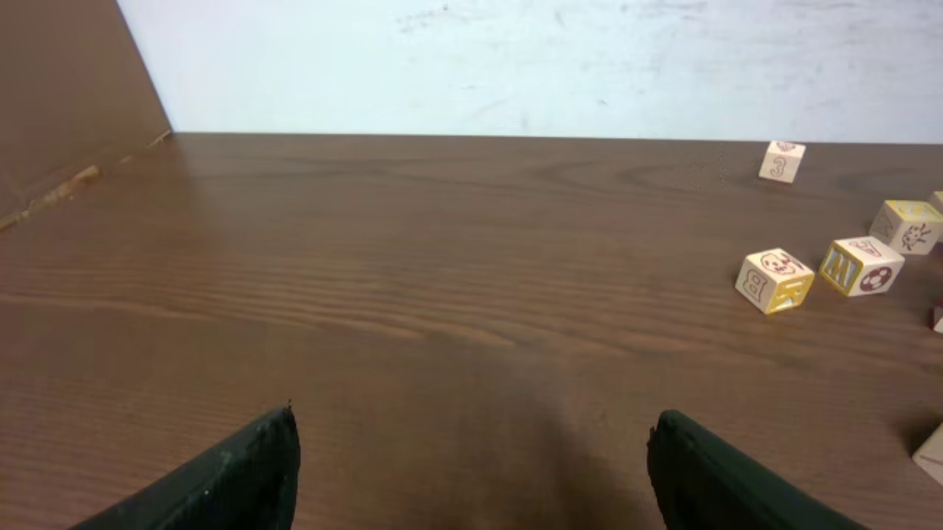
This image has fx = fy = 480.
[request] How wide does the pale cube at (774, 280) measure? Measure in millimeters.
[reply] 46 millimetres
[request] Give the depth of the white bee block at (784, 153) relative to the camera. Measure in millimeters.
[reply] 452 millimetres
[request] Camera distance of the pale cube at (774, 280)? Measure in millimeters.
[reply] 307 millimetres
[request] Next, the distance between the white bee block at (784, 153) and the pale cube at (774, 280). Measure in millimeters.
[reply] 212 millimetres
